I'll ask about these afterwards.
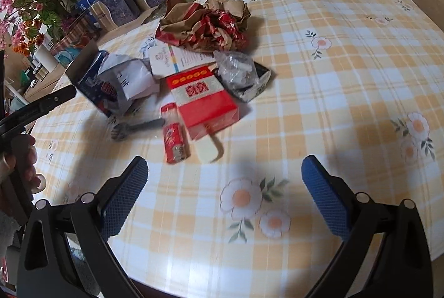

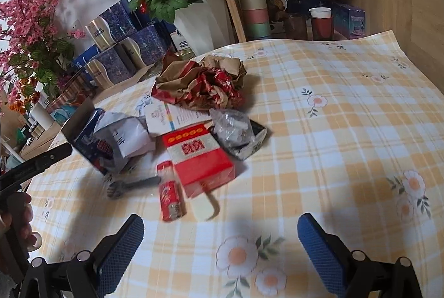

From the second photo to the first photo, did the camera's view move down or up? Down
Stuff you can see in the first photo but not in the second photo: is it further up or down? Down
